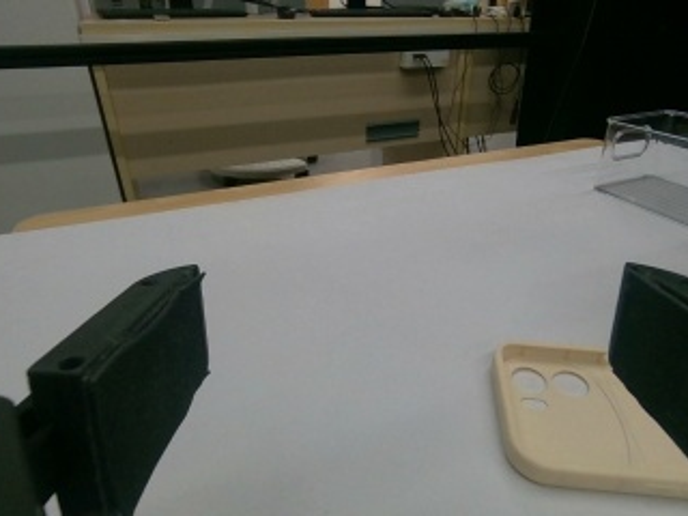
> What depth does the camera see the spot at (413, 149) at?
It's 1.80 metres away.
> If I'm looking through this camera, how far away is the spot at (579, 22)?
Around 1.33 metres.
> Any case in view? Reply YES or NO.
YES
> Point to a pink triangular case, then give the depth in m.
I can't answer that: there isn't a pink triangular case in the photo.
